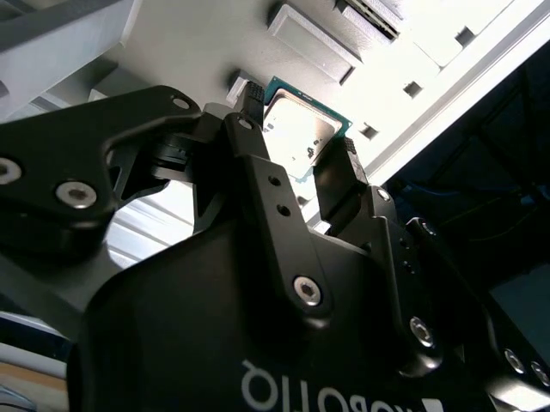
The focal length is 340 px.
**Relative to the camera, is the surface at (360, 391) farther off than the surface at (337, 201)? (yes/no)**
no

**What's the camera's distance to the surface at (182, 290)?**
It's about 2.6 in away.

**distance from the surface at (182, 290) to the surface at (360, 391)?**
Best guess: 1.6 in.

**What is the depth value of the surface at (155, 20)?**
Approximately 7.7 in.

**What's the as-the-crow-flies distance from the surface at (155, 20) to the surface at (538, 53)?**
Straight line: 46.6 in.

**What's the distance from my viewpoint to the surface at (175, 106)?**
4.2 in.

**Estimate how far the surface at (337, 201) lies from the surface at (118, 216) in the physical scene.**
It comes to 9.3 in.

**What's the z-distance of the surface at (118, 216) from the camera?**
12.2 in.

